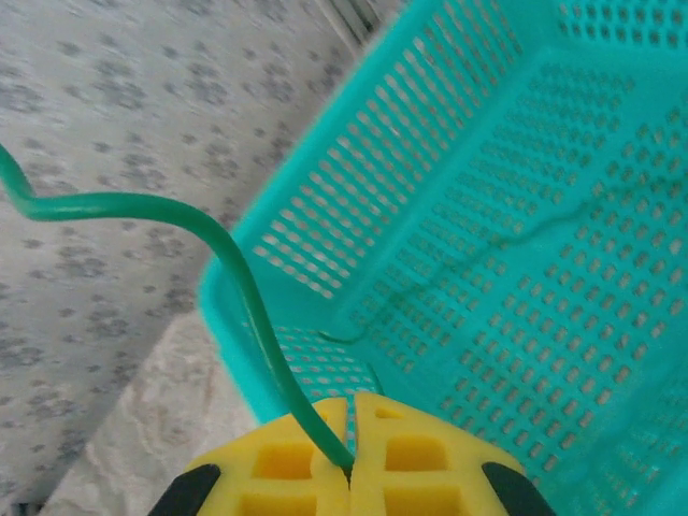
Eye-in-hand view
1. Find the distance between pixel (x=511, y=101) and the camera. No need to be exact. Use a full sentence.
The distance from the camera to pixel (x=511, y=101) is 0.33 m.
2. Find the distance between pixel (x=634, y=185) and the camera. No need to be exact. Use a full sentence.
The distance from the camera to pixel (x=634, y=185) is 0.25 m.
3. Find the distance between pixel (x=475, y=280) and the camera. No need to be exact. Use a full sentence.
The distance from the camera to pixel (x=475, y=280) is 0.29 m.
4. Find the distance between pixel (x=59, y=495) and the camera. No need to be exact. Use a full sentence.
The distance from the camera to pixel (x=59, y=495) is 0.45 m.
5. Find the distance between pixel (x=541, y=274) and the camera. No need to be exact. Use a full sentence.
The distance from the camera to pixel (x=541, y=274) is 0.26 m.
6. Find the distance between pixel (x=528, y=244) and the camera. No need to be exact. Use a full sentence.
The distance from the camera to pixel (x=528, y=244) is 0.28 m.
